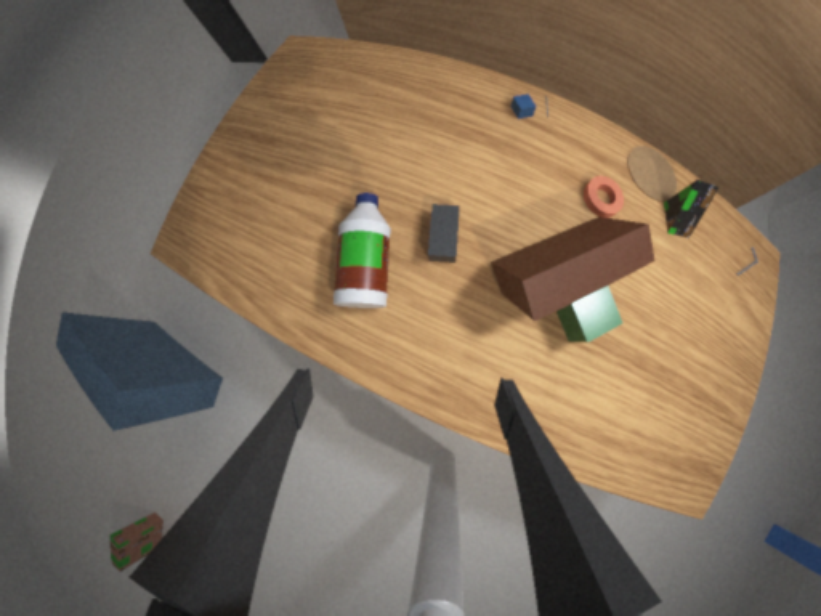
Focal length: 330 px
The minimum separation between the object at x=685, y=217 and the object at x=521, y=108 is 25.3 centimeters.
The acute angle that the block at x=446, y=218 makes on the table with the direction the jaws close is 87 deg.
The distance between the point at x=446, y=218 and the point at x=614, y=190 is 25.8 centimeters.
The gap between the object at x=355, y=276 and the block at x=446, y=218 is 4.8 centimeters.
